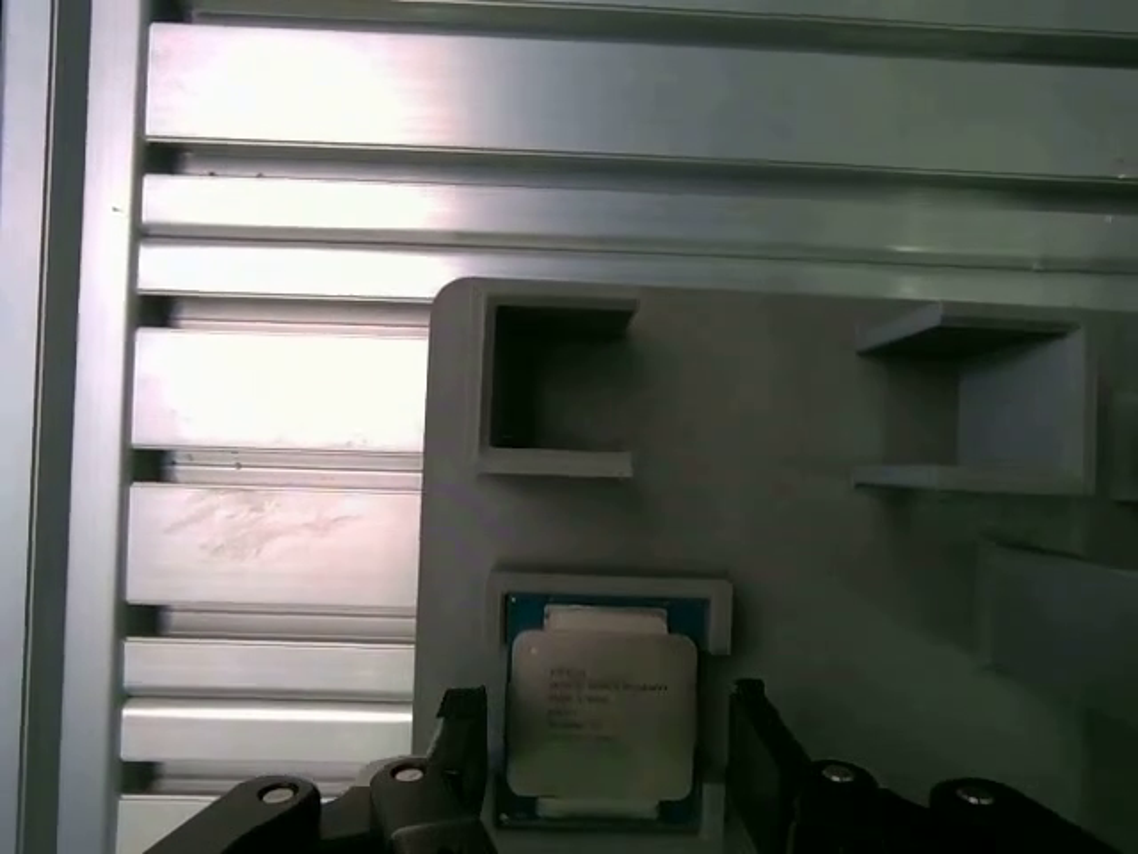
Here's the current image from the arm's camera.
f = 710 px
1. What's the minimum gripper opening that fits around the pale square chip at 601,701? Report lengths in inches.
1.7 in or so.
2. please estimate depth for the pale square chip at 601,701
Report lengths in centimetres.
The camera is 16.0 cm from the pale square chip at 601,701.
